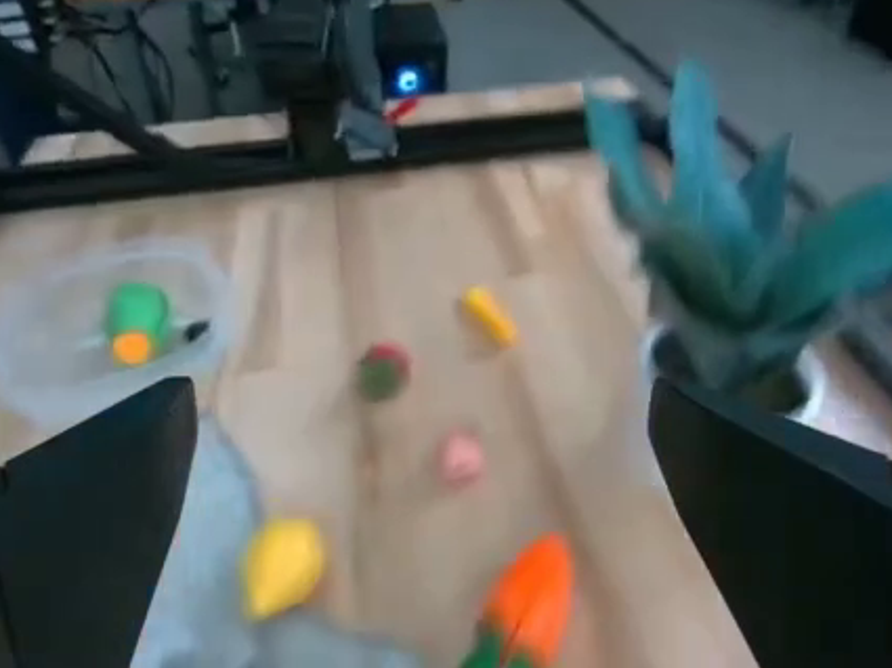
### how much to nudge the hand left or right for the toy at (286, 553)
2.3 inches to the left

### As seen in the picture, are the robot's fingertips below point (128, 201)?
yes

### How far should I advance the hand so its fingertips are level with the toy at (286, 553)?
7.3 inches

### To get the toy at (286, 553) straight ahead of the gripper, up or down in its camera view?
down

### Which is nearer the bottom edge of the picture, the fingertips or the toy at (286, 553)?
the toy at (286, 553)

